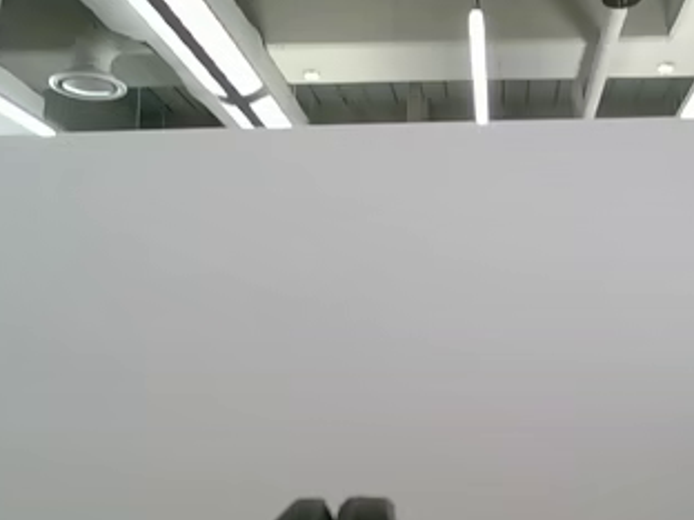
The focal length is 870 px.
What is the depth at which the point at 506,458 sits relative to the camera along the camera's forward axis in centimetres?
60.2

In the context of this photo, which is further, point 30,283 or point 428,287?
point 30,283

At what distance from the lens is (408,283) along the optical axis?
2.092ft

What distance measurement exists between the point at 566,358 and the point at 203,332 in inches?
10.64

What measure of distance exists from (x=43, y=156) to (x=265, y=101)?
3142 millimetres

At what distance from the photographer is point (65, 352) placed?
26.84 inches

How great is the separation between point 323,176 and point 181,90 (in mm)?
4469

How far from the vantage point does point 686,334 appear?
59.3 cm

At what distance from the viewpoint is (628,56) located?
4642 millimetres

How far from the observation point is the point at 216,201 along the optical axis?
679 millimetres

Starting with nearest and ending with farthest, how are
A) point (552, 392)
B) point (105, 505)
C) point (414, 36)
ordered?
point (552, 392) → point (105, 505) → point (414, 36)

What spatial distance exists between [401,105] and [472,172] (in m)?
4.715

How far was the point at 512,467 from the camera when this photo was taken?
1.969ft

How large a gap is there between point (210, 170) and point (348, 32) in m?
3.657

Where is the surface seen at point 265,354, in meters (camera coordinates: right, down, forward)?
(-0.059, 0.071, 0.649)

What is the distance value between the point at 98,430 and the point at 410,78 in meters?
4.039

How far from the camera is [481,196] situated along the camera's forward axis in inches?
25.10

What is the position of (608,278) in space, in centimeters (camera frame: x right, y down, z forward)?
(19.0, 1.4, 61.0)

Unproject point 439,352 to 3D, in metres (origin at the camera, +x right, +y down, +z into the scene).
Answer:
(0.068, 0.068, 0.624)

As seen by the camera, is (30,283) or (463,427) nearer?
(463,427)

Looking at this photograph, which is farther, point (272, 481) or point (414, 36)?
point (414, 36)

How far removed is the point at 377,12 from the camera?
405.8cm

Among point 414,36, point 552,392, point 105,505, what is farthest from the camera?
point 414,36
